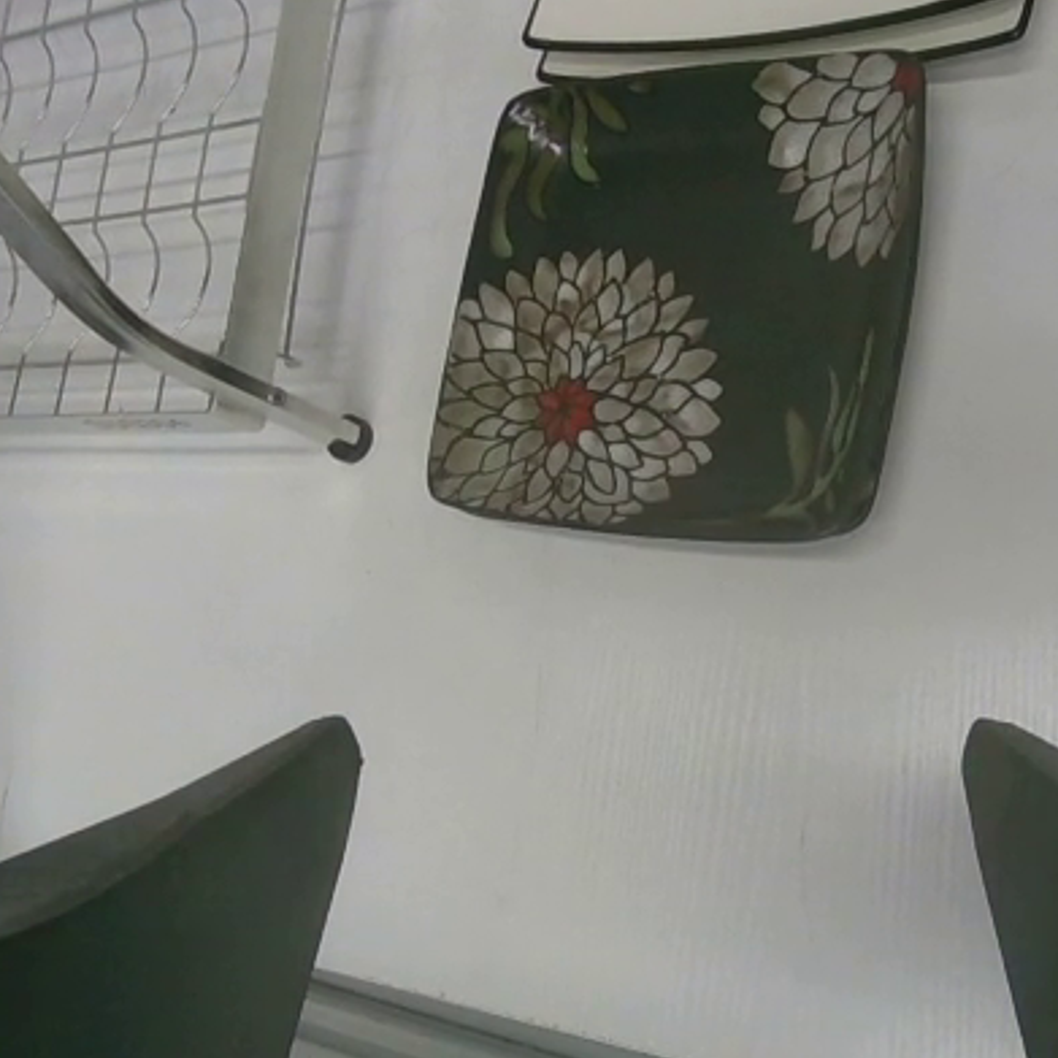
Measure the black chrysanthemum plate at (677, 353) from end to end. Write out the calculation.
True size: about 19.4 cm
Edges: (652, 533), (708, 68)
Size in pixels = sqrt((708 - 652)^2 + (533 - 68)^2) = 468 px
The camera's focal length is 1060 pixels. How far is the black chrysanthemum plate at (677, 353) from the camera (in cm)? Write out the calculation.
Distance = focal length * true size / size in pixels = 1060 * 19.4 / 468 = 43.9 cm
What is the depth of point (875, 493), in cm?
38.3
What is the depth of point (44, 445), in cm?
62.8
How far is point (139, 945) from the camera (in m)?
0.09
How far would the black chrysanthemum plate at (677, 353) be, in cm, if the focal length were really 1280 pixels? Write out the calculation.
Distance = focal length * true size / size in pixels = 1280 * 19.4 / 468 = 53.1 cm
